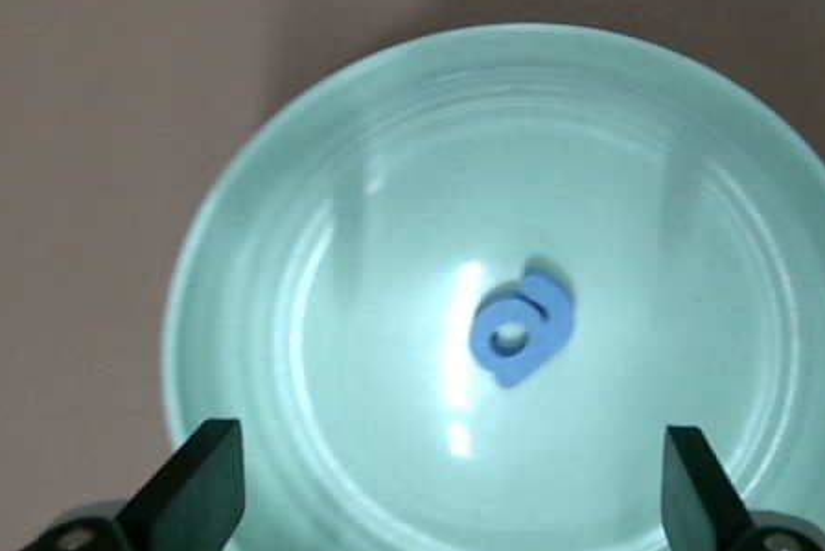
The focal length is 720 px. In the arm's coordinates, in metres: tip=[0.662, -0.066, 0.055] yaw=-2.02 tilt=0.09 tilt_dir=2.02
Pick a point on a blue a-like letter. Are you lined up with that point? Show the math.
Blue a-like letter: at (522, 332)
Spot straight below the gripper: (477, 367)
Gap right in the picture ≈ 0.014 m
Gap up in the picture ≈ 0.011 m
Picture right, in the arm's axes = (cos(yaw), sin(yaw)) = (cos(-2.02), sin(-2.02)) = (-0.434, -0.901)
Picture up, in the arm's axes = (-sin(yaw), cos(yaw)) = (0.901, -0.434)
Move = gap right × picture right + gap up × picture up = 0.014 × (-0.434, -0.901) + 0.011 × (0.901, -0.434) = (0.004, -0.017) m
Target = tip + move = (0.662, -0.066) + (0.004, -0.017) = (0.666, -0.083) m
Length of the move = √(0.004² + (-0.017)²) = 0.017 m
Lined up (within 0.02 m)? 0.017 < 0.02, so yes
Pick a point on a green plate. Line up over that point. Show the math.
Green plate: at (367, 205)
Spot straight below the gripper: (477, 367)
Gap right in the picture ≈ -0.030 m
Gap up in the picture ≈ 0.051 m
Picture right, in the arm's axes = (cos(yaw), sin(yaw)) = (cos(-2.02), sin(-2.02)) = (-0.434, -0.901)
Picture up, in the arm's axes = (-sin(yaw), cos(yaw)) = (0.901, -0.434)
Move = gap right × picture right + gap up × picture up = -0.030 × (-0.434, -0.901) + 0.051 × (0.901, -0.434) = (0.059, 0.005) m
Target = tip + move = (0.662, -0.066) + (0.059, 0.005) = (0.721, -0.061) m
Length of the move = √(0.059² + 0.005²) = 0.059 m
Lined up to begin with (within 0.02 m)? 0.059 ≥ 0.02, so no
